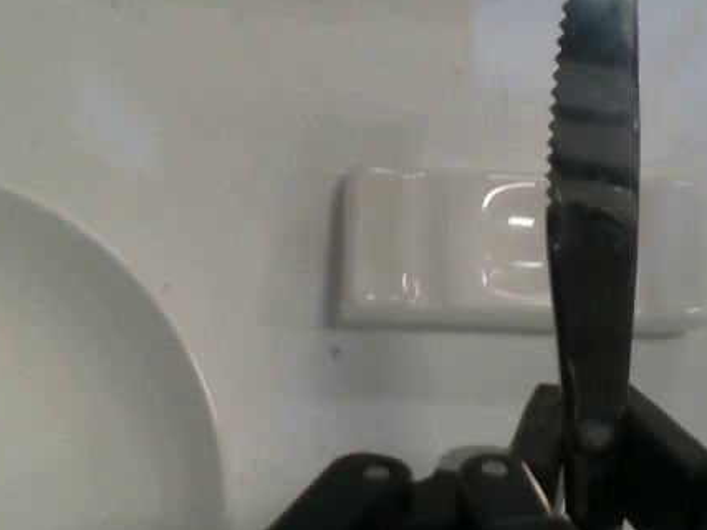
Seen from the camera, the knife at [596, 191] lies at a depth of 6.5 in.
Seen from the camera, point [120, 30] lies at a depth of 11.6 in.
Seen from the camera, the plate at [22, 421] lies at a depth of 10.9 in.
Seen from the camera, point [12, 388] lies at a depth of 10.9 in.
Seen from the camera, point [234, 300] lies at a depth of 11.3 in.
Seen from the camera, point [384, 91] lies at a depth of 11.7 in.
